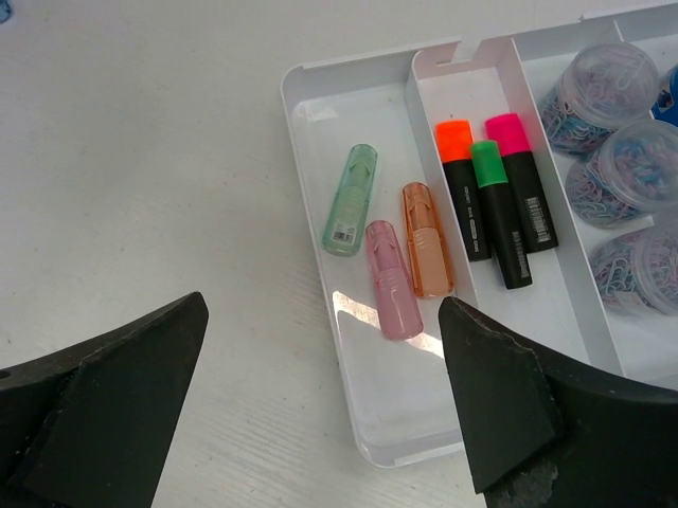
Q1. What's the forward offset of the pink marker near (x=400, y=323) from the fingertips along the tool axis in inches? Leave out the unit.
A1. 2.5

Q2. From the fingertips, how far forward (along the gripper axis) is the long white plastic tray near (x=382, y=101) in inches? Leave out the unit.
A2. 8.8

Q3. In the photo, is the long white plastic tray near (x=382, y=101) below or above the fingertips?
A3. Above

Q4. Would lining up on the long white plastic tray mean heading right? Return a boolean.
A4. True

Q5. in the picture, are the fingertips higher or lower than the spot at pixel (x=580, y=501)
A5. Higher

